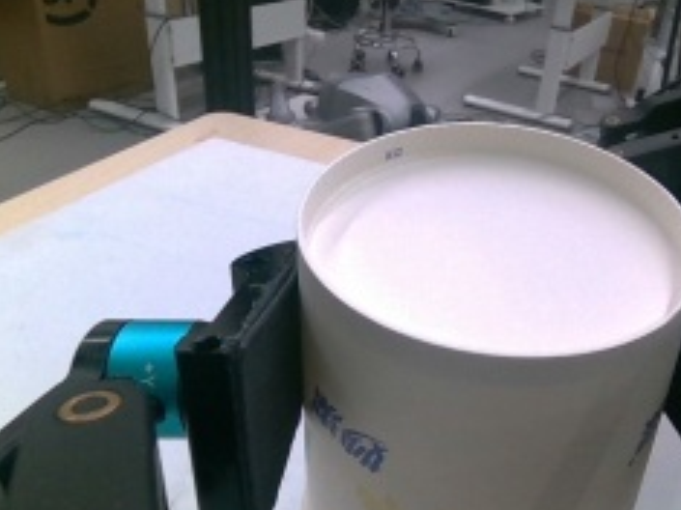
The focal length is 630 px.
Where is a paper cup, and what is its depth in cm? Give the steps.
Pixel: (502, 250)
Endpoints: (305, 376), (670, 376)
Apparent size = 670 - 305 = 365 px
Physical size ≈ 4.9 cm
Depth = focal length · physical size / apparent size = 630 · 4.9 / 365 = 8.5 cm
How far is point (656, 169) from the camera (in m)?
0.236
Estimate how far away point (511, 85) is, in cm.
318.5
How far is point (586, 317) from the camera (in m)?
0.079
